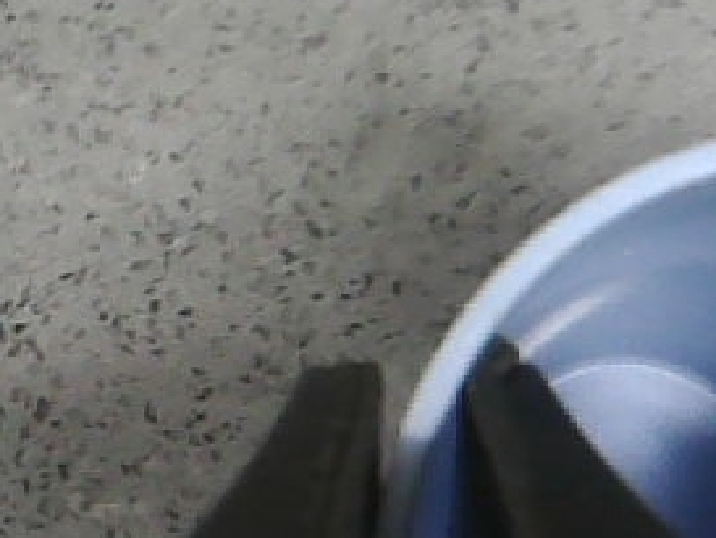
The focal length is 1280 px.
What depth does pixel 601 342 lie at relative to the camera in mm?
185

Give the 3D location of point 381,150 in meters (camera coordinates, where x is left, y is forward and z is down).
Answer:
(-0.004, 0.228, -0.021)

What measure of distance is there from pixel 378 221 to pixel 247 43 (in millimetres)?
40

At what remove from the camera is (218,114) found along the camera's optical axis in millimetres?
226

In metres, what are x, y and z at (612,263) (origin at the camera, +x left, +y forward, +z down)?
(-0.031, 0.156, -0.001)

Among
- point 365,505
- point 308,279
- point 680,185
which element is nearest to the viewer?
point 365,505

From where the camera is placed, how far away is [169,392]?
21.8 cm

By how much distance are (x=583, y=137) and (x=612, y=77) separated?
0.013 m

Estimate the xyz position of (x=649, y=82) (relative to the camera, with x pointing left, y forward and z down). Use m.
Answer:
(-0.054, 0.235, -0.034)

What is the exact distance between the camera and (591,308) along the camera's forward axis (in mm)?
173

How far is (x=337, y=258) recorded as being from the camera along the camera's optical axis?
22.4 centimetres

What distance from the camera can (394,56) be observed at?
230 millimetres

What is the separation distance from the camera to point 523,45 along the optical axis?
23.3 cm

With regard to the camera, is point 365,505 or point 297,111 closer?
point 365,505

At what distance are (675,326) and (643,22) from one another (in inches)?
3.15

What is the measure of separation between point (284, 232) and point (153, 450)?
0.137ft

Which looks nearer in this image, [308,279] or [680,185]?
[680,185]

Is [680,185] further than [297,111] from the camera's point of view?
No

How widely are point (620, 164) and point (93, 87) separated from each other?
95mm

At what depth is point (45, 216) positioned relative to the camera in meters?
0.220

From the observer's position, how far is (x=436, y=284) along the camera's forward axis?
0.225 metres

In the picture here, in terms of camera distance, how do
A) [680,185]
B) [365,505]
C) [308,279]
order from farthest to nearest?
[308,279] > [680,185] > [365,505]

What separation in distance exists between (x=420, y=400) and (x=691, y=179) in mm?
36
